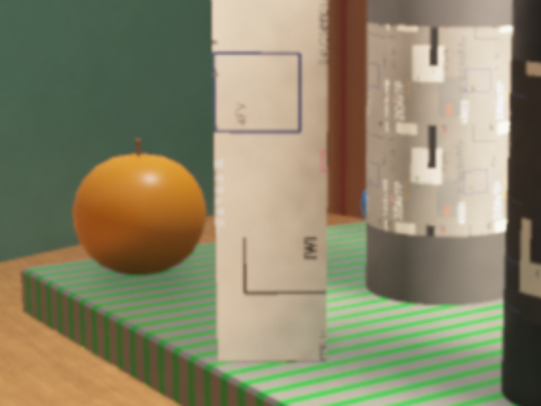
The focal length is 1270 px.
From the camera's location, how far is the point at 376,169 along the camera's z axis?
71.9cm

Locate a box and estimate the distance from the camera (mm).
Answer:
[270,44], 586 mm

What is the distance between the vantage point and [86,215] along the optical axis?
76.2cm

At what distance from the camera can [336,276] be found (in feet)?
2.557

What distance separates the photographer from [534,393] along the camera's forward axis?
0.536 metres

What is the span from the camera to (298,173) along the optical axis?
59.7 cm

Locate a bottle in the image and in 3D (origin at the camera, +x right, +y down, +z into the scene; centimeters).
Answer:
(441, 40), at (9.2, -8.7, 68.1)

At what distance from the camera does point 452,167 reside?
694mm

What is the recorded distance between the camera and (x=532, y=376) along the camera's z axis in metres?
0.536
